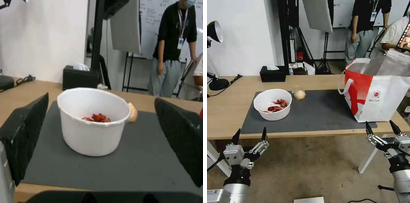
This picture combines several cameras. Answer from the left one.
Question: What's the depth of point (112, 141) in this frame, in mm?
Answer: 383 mm

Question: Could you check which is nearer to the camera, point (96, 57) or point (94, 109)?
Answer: point (94, 109)

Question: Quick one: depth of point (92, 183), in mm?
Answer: 312 mm

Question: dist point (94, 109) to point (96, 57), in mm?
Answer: 536 mm

